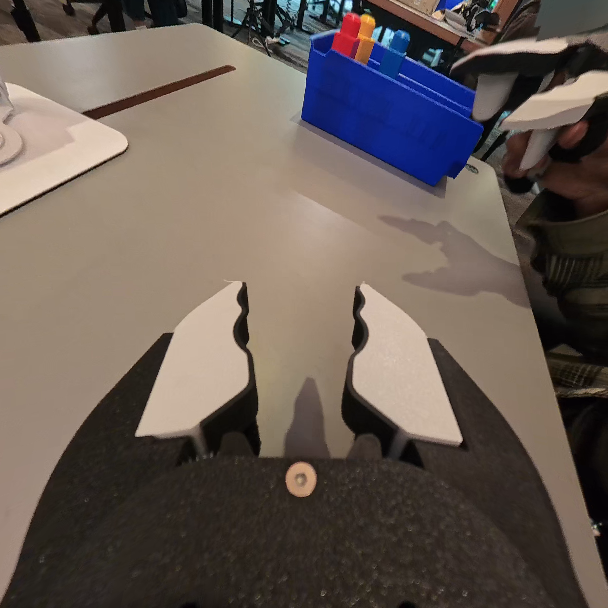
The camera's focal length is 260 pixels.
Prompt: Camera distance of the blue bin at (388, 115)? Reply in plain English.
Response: About 15.5 inches from the camera.

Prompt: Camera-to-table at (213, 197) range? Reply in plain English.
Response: The camera is 11.0 inches from the table at (213, 197).

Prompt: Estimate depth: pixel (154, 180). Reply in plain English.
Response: Close to 10.6 inches.

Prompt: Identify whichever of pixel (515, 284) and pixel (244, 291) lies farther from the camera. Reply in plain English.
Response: That would be pixel (515, 284).

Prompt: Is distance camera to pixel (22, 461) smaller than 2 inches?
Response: nope

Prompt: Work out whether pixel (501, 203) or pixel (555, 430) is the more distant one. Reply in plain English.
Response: I think pixel (501, 203).

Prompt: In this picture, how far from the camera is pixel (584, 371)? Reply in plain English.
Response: 12.4 inches or so.

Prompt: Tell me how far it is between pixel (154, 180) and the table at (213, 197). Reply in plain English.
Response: Best guess: 2.4 inches.

